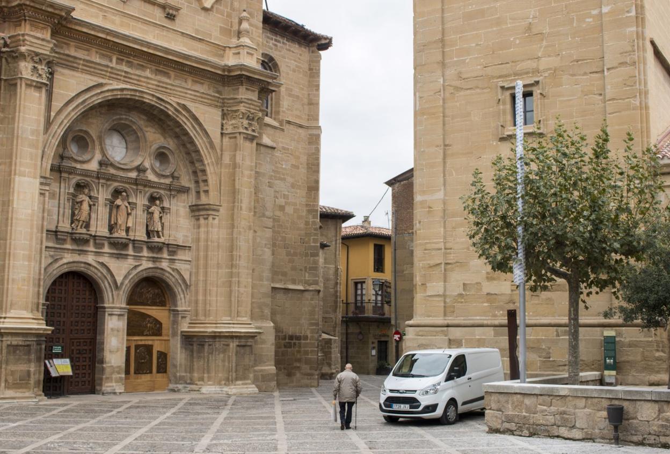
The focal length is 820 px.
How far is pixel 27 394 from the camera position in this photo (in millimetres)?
20781

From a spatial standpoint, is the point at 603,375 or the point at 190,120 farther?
the point at 190,120

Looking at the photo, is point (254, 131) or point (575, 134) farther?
point (254, 131)

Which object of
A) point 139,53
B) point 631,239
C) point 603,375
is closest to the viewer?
point 631,239

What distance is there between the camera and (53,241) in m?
23.3

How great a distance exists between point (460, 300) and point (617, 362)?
4.53m

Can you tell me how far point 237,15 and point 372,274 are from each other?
91.6 feet

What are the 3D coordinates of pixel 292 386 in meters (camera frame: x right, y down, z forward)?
(-1.73, 6.44, 32.97)

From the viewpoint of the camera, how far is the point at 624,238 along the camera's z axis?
676 inches

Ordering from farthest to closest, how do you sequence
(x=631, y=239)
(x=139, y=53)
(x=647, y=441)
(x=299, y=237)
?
1. (x=299, y=237)
2. (x=139, y=53)
3. (x=631, y=239)
4. (x=647, y=441)

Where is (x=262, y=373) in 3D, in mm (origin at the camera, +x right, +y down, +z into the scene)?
(-2461, 4967, 27578)

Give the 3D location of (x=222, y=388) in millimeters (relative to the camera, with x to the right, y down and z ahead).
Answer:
(-3516, 5043, 25484)

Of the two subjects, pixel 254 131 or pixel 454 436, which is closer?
pixel 454 436

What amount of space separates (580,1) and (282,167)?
49.6ft

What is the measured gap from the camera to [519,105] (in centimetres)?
1730

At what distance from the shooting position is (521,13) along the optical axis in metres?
23.6

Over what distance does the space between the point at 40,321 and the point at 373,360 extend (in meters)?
31.1

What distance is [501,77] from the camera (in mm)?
23719

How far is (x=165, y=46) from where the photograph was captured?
25.5m

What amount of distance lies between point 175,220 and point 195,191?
47.0 inches

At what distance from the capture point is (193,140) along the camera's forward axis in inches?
1052

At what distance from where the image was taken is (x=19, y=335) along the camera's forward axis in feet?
68.2

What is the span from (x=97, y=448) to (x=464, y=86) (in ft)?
50.2
